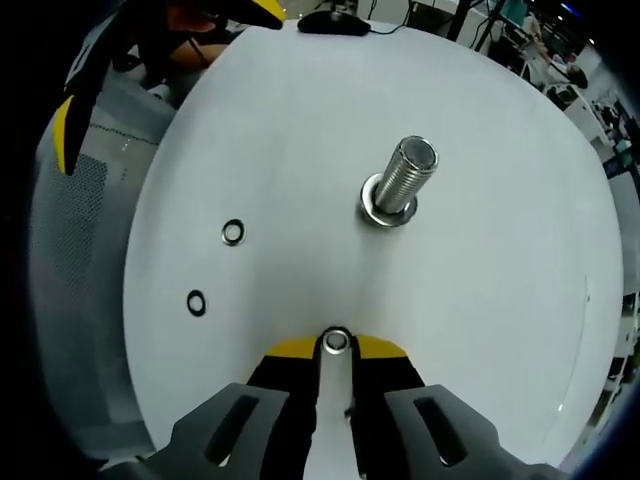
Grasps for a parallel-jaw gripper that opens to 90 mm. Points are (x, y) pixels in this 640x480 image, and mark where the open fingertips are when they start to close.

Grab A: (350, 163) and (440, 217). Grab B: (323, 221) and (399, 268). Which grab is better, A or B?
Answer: A

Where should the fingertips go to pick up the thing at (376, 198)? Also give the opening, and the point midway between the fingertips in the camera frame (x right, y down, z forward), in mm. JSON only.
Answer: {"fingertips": [[364, 166], [431, 209]], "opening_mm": 42, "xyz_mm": [36, -30, 102]}

